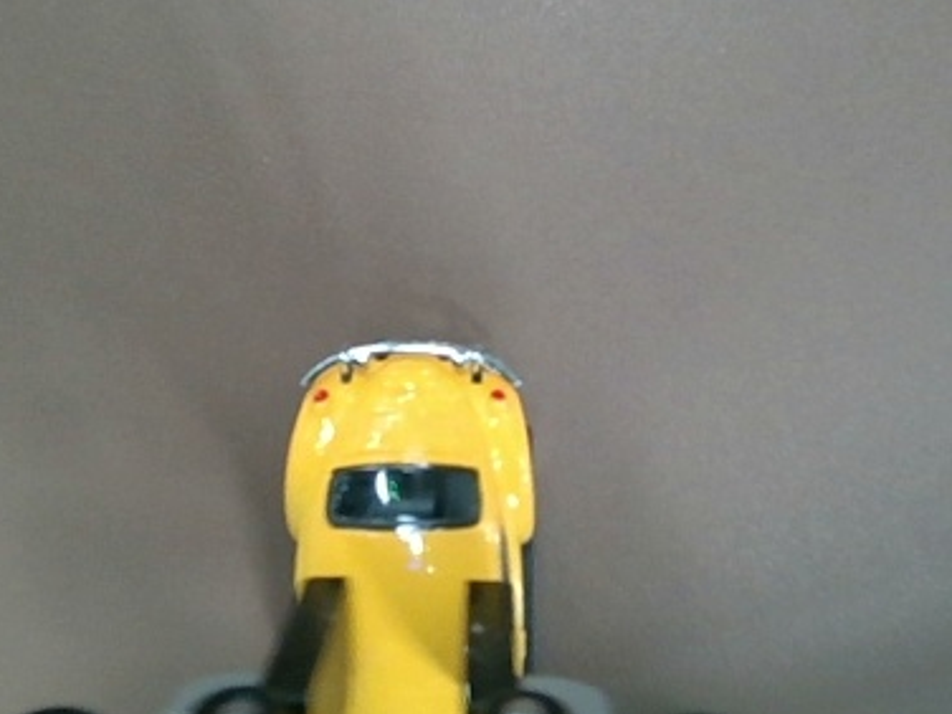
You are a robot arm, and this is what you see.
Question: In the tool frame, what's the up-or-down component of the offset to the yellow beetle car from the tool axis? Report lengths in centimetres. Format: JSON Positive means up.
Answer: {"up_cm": 2.7}

